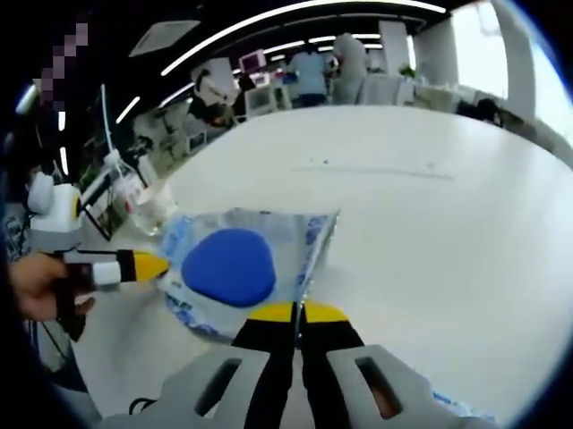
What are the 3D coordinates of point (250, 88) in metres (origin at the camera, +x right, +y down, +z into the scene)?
(-0.591, -1.702, 2.027)

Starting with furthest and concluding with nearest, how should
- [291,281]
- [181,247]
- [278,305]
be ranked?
[181,247]
[291,281]
[278,305]

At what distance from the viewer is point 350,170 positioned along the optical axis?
0.302 meters

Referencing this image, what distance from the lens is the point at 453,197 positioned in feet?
0.668

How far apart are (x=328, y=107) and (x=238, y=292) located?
84.0 cm

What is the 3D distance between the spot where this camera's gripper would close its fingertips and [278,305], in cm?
3.5

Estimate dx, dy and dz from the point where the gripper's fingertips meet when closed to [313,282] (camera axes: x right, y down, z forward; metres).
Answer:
(0.006, 0.006, 0.043)

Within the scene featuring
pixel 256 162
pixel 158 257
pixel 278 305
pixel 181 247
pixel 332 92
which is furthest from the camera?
pixel 332 92

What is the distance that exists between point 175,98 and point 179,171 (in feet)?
17.543

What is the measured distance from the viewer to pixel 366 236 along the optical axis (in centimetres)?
19.7

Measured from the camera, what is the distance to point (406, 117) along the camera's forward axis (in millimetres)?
498

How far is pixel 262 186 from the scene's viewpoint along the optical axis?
319 millimetres

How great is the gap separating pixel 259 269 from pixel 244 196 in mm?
190

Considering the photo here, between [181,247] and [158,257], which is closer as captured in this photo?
[158,257]

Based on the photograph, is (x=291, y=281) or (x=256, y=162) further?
(x=256, y=162)

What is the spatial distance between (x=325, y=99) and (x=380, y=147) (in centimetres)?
222.2

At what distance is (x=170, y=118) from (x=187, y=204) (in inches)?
217.47

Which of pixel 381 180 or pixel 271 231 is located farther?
pixel 381 180

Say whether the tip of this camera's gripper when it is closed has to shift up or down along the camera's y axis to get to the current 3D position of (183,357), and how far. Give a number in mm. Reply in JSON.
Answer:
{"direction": "down", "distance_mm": 84}

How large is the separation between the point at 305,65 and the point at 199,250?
2428mm

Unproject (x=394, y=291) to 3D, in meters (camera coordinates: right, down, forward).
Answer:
(0.088, 0.066, 0.144)

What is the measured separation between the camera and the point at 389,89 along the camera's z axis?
4.002 feet

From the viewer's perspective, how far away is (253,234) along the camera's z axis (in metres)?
0.171

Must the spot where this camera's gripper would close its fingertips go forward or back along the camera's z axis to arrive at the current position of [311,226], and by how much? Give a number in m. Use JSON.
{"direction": "forward", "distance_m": 0.021}

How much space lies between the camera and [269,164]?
0.378 meters

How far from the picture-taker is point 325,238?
133 millimetres

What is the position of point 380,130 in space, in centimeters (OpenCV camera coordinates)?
(22.8, -23.4, 42.8)
